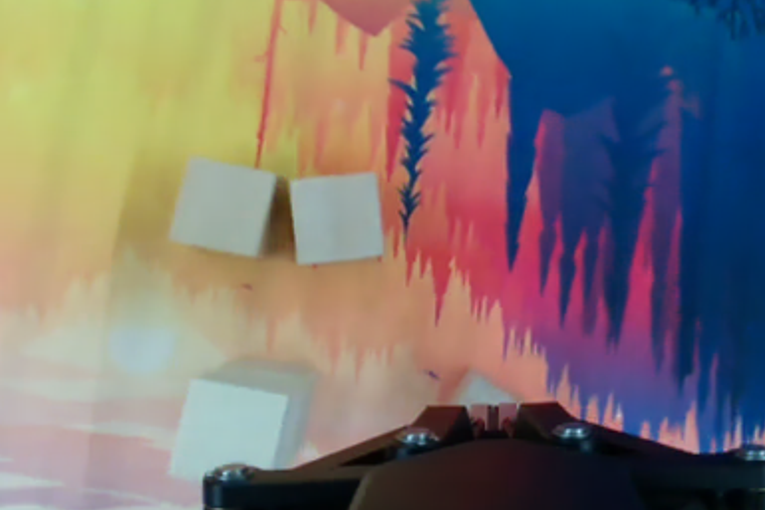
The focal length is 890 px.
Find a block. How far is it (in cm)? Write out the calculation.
Position in the image: (229, 191)
Endpoints: (179, 198), (268, 217)
Apparent size = sqrt((268 - 179)^2 + (217 - 198)^2) = 91 px
Physical size: about 3.1 cm
Depth = focal length * physical size / apparent size = 890 * 3.1 / 91 = 30.3 cm
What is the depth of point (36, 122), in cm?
33.5
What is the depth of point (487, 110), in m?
0.352
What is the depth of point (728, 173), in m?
0.358
